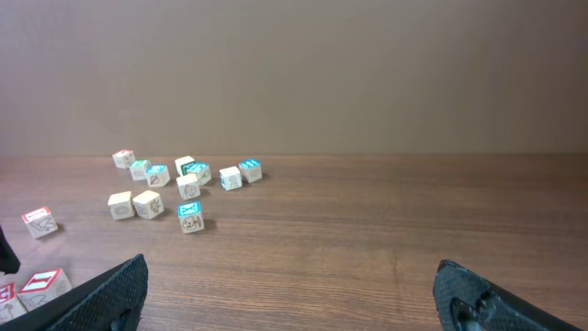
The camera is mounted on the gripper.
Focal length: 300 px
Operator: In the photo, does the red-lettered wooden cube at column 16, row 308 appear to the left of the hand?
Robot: Yes.
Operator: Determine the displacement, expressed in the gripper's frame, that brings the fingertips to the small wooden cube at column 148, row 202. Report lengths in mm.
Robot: Left 217 mm, down 167 mm and forward 309 mm.
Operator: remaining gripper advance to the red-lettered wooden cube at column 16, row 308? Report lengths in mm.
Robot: 137 mm.
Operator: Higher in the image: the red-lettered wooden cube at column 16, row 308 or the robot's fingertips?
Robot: The robot's fingertips.
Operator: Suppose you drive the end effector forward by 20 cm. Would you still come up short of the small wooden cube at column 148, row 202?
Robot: Yes.
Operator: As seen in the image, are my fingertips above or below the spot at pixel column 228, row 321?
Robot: Above.
